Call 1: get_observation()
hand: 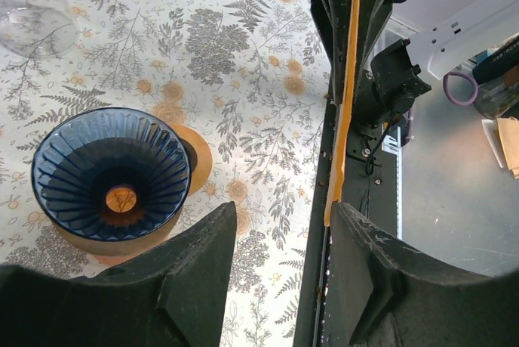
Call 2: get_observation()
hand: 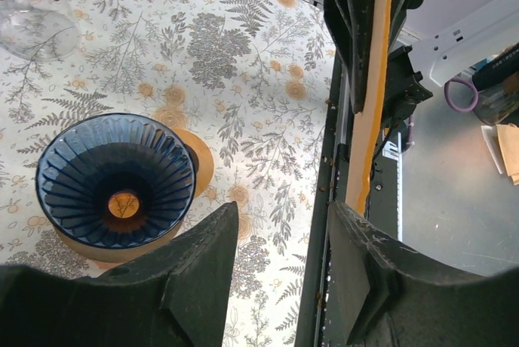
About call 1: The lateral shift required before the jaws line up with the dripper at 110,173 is 0.148m left.
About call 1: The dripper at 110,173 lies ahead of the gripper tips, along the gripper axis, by 0.090m.
